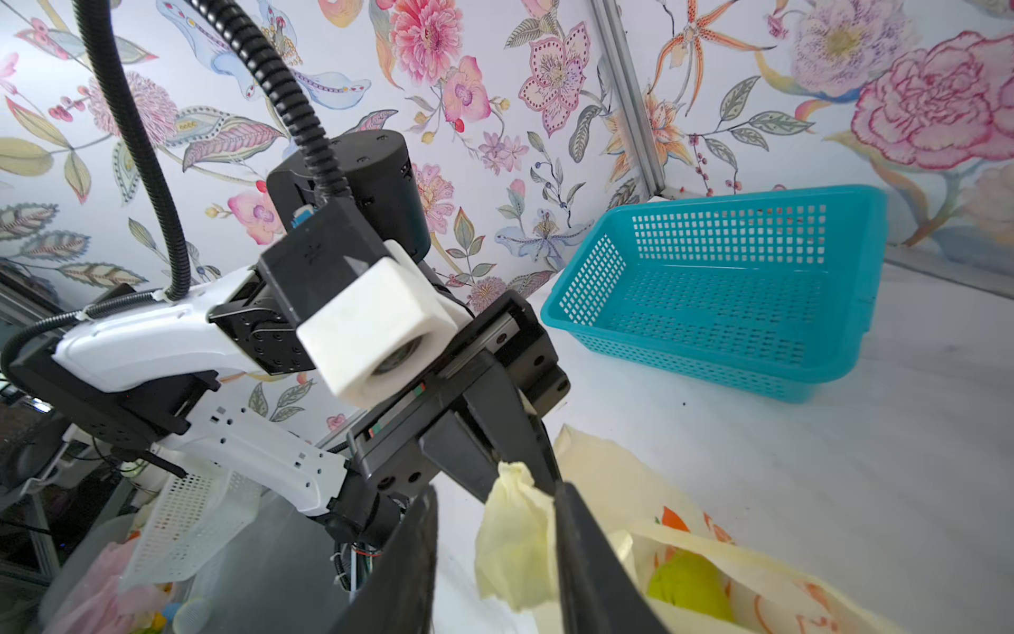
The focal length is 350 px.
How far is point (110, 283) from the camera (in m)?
0.58
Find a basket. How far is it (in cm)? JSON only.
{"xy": [726, 291], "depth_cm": 53.0}
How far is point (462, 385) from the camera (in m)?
0.15
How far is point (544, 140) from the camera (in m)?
0.73
